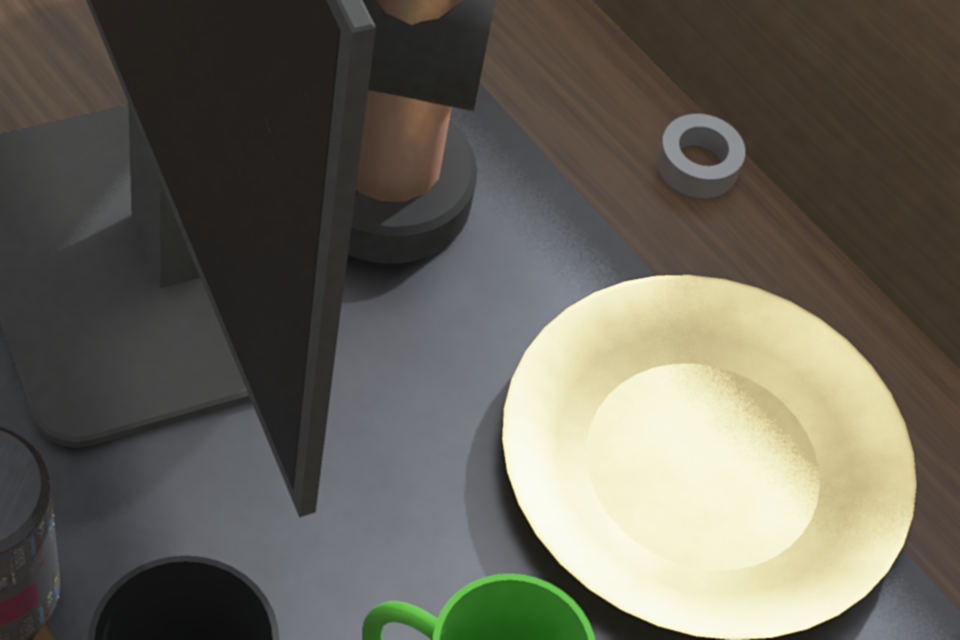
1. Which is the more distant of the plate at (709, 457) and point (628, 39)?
point (628, 39)
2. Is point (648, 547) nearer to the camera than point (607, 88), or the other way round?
point (648, 547)
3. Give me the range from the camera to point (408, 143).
about 1101 mm
